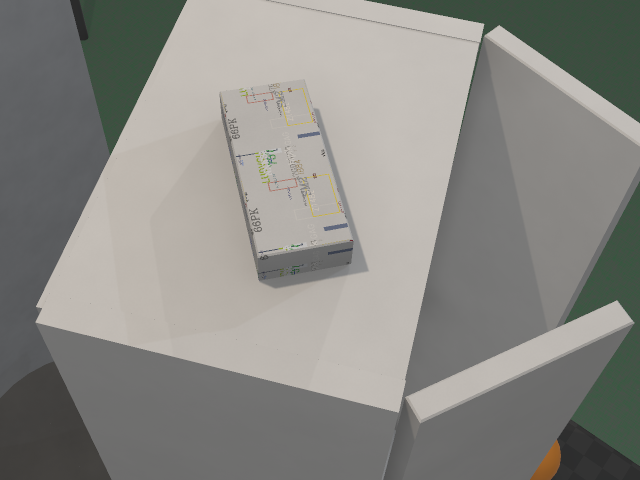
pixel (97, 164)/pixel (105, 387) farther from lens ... pixel (97, 164)
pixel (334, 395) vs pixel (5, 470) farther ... pixel (5, 470)
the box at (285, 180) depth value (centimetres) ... 45.1
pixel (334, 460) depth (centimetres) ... 47.7
